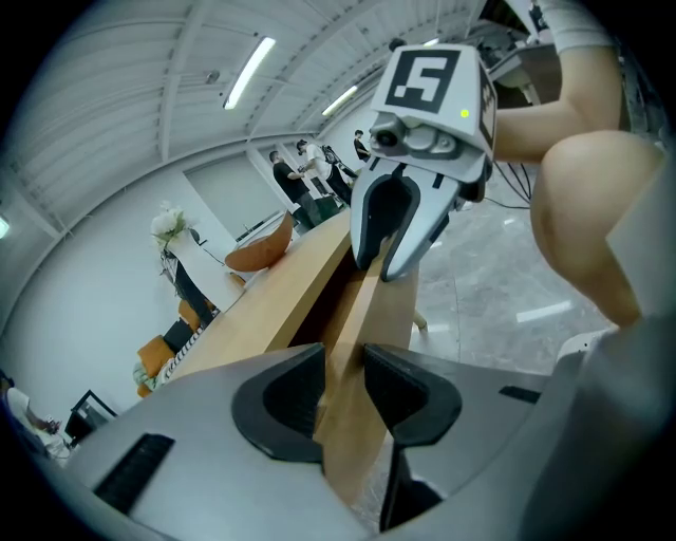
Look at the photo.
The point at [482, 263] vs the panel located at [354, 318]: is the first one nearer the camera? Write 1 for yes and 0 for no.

0

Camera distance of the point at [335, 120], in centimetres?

379.4 cm, roughly.

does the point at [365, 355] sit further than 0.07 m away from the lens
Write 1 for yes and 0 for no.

1

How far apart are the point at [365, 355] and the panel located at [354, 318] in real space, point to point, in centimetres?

Around 2.9 cm.

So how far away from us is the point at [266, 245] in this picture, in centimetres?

I'd estimate 35.6 cm.

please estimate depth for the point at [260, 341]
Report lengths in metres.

Somewhere near 0.127 m.

